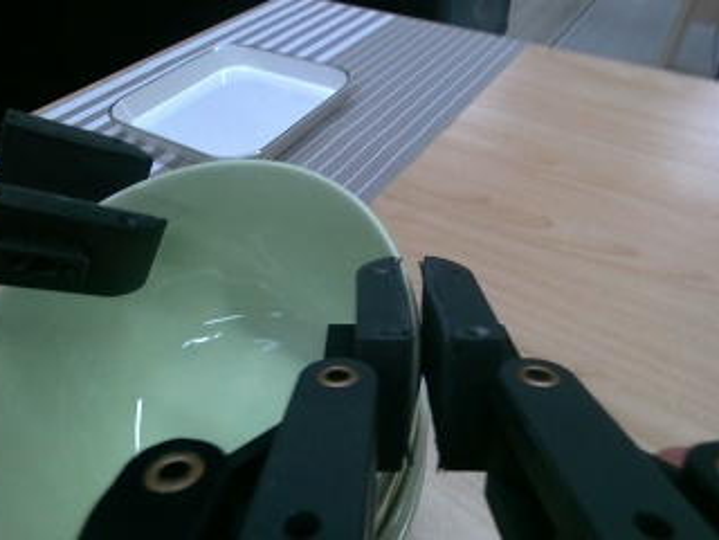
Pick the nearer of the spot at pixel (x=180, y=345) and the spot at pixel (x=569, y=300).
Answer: The spot at pixel (x=180, y=345).
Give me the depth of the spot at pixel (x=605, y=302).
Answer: 250 mm.
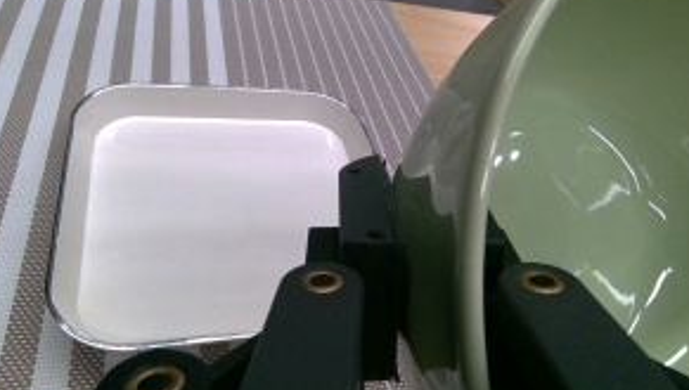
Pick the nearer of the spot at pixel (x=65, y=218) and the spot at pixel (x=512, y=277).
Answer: The spot at pixel (x=512, y=277).
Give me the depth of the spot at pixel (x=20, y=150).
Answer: 246 mm.
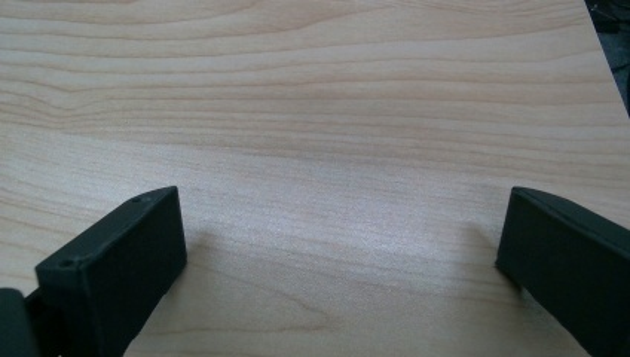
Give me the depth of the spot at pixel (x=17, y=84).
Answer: 126 mm.
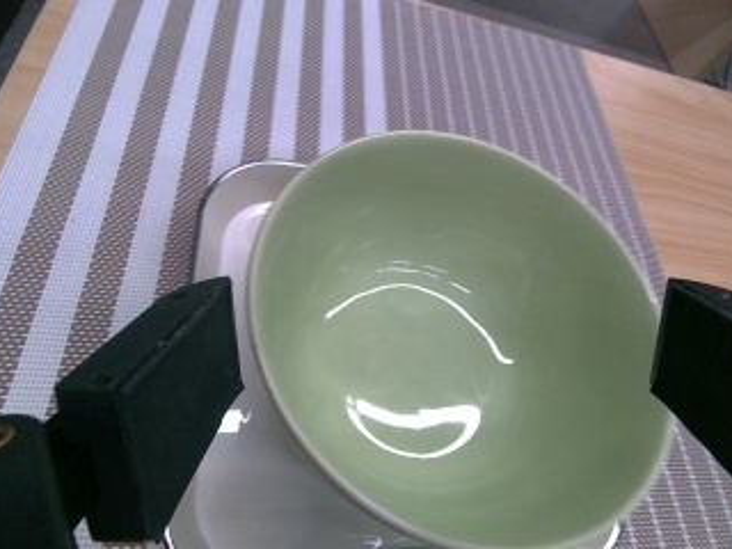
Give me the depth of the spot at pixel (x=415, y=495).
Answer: 146 mm.
